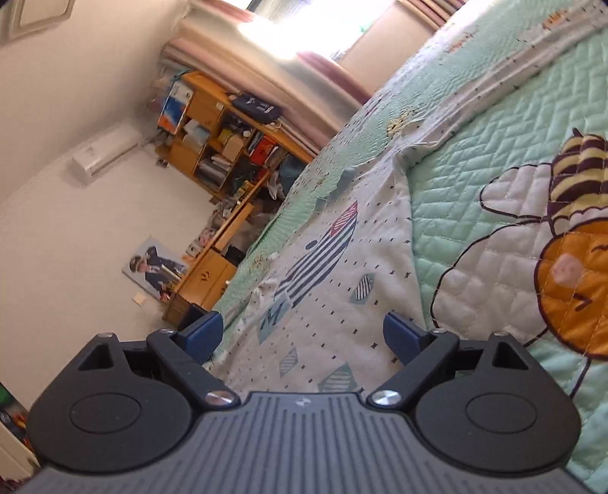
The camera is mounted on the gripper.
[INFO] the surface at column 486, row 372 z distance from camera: 0.06 m
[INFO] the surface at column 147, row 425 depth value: 0.04 m
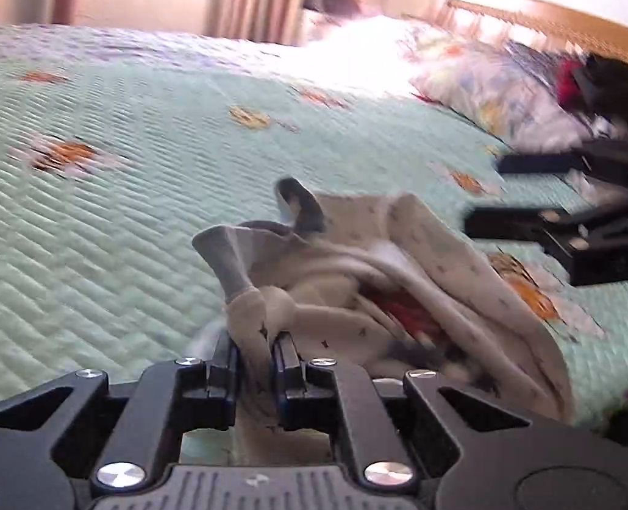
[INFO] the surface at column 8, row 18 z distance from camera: 1.67 m
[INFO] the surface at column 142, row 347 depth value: 0.25 m
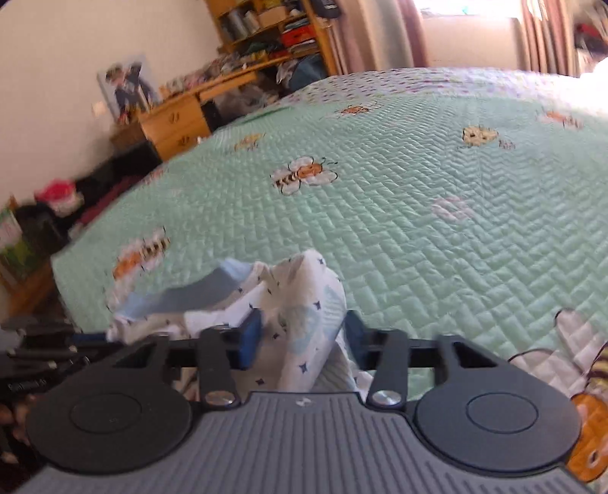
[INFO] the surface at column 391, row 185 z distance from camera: 0.37 m
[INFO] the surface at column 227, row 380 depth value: 0.06 m
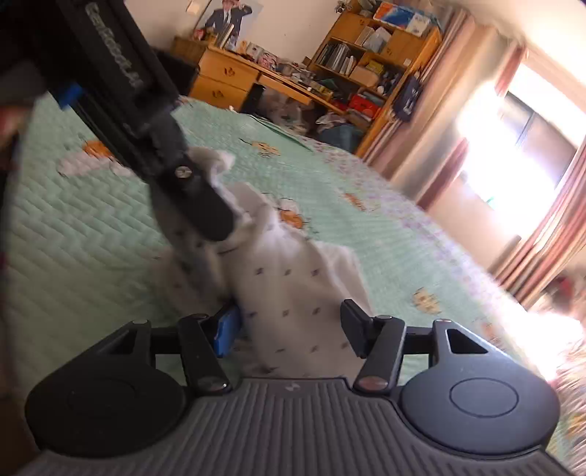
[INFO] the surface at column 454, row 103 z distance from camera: 1.93 m
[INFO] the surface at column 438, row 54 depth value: 1.85 m
